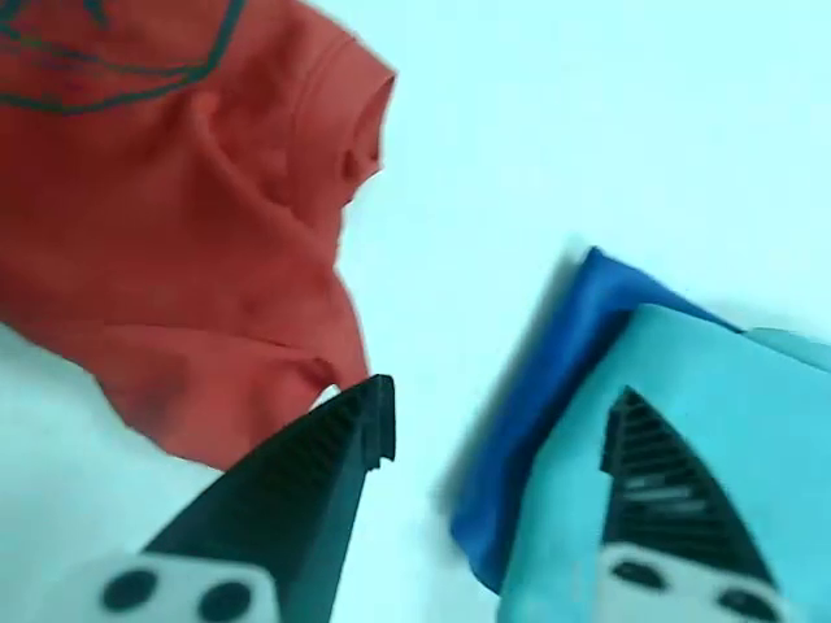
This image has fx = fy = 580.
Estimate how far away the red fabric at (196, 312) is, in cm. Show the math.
Actual size ≈ 14.3 cm
Opposite edges: (196, 83), (196, 458)
Apparent size = 458 - 83 = 375 px
Depth = focal length × actual size / apparent size = 580 × 14.3 / 375 = 22.1 cm
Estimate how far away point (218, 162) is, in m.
0.22
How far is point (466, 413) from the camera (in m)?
0.24
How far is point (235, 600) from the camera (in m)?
0.07
